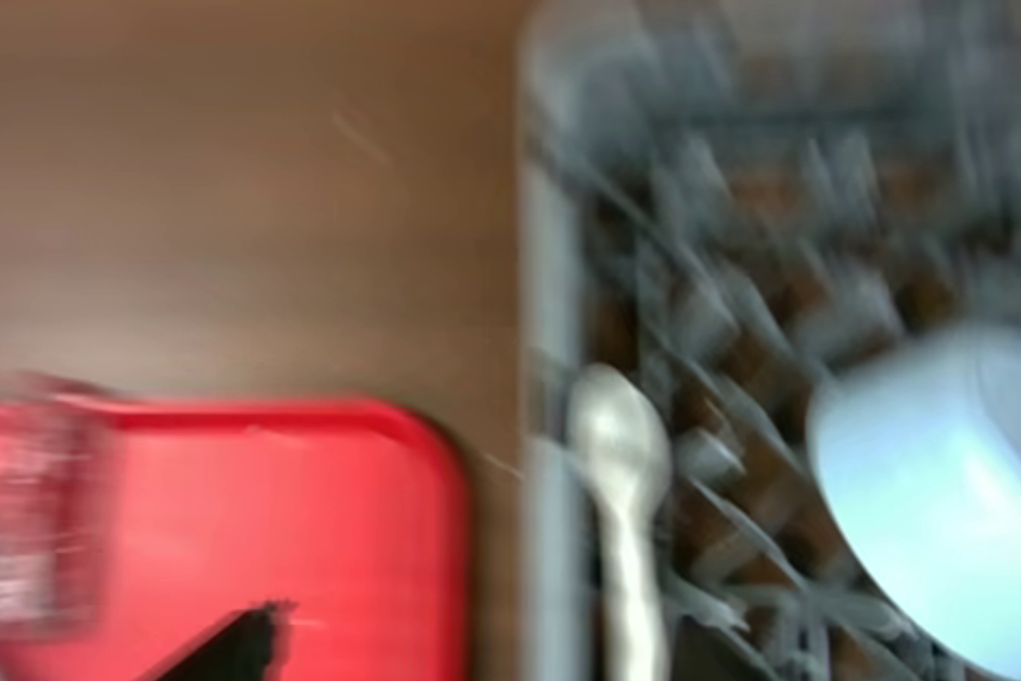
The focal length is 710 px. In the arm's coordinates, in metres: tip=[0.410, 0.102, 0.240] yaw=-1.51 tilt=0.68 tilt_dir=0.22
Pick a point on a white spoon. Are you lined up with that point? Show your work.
White spoon: pixel (625, 545)
Going straight down, the gripper lands at: (534, 585)
Gap right in the image ≈ 0.040 m
Gap up in the image ≈ 0.018 m
Image right, in the arm's axes = (cos(yaw), sin(yaw)) = (cos(-1.51), sin(-1.51)) = (0.061, -0.998)
Image up, in the arm's axes = (-sin(yaw), cos(yaw)) = (0.998, 0.061)
Move = gap right * image right + gap up * image up = 0.040 * (0.061, -0.998) + 0.018 * (0.998, 0.061) = (0.020, -0.039) m
Target = tip + move = (0.410, 0.102) + (0.020, -0.039) = (0.430, 0.063) m
Distance to move = sqrt(0.020^2 + (-0.039)^2) = 0.044 m
Lined up (within 0.02 m)? 0.044 >= 0.02, so no
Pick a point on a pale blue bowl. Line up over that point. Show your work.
Pale blue bowl: pixel (972, 499)
Going straight down, the gripper lands at: (534, 585)
Gap right in the image ≈ 0.135 m
Gap up in the image ≈ 0.029 m
Image right, in the arm's axes = (cos(yaw), sin(yaw)) = (cos(-1.51), sin(-1.51)) = (0.061, -0.998)
Image up, in the arm's axes = (-sin(yaw), cos(yaw)) = (0.998, 0.061)
Move = gap right * image right + gap up * image up = 0.135 * (0.061, -0.998) + 0.029 * (0.998, 0.061) = (0.037, -0.133) m
Target = tip + move = (0.410, 0.102) + (0.037, -0.133) = (0.447, -0.031) m
Distance to move = sqrt(0.037^2 + (-0.133)^2) = 0.138 m
Lined up before the move (within 0.02 m)? 0.138 >= 0.02, so no
